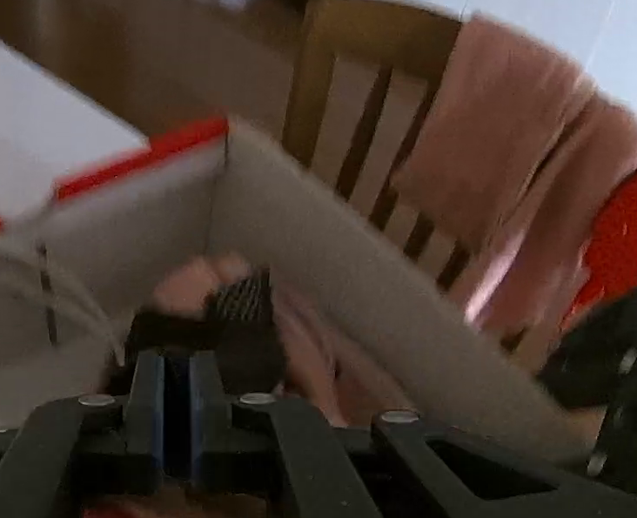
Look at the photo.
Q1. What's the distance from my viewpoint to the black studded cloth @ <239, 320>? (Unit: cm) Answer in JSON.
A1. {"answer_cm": 25.4}

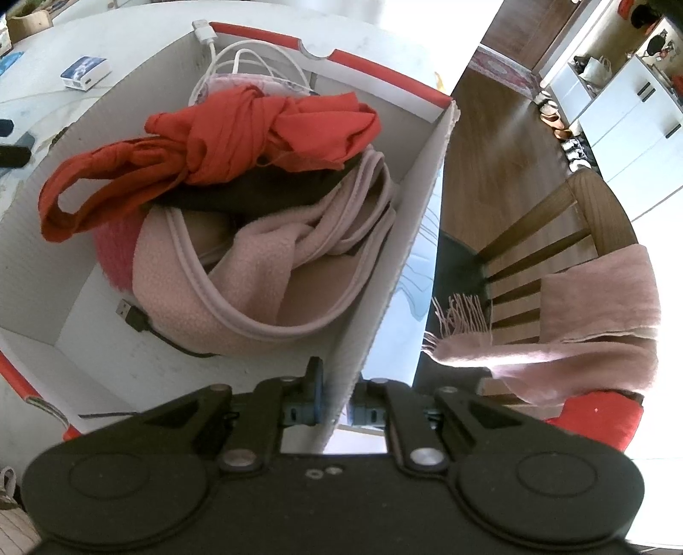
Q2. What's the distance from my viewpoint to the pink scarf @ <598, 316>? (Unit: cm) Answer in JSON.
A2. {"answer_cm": 31.7}

